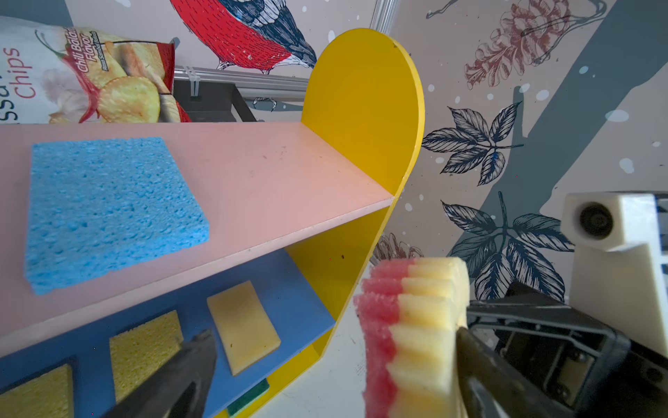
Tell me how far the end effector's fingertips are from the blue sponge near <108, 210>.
14.6 cm from the fingertips.

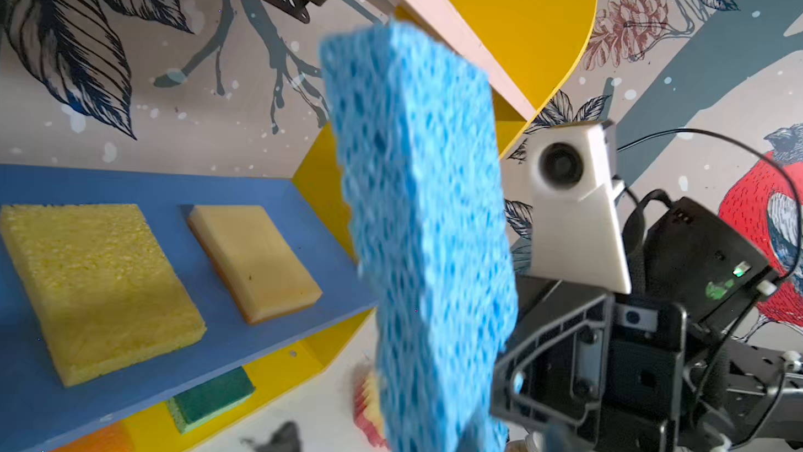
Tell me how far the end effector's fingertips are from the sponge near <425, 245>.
5.2 cm from the fingertips.

